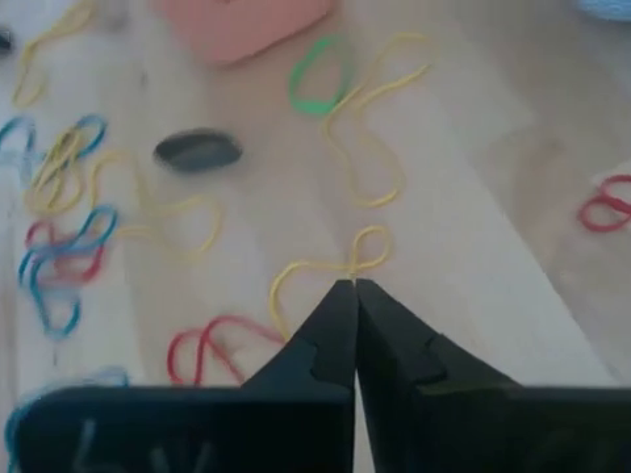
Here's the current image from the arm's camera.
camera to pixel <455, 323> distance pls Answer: ~8.8 inches
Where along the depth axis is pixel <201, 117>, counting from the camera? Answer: ~12.9 inches
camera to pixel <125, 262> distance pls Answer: ~11.7 inches
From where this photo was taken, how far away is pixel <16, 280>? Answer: ~12.5 inches
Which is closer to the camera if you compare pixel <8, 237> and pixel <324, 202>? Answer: pixel <324, 202>
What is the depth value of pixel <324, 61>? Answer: ~12.5 inches
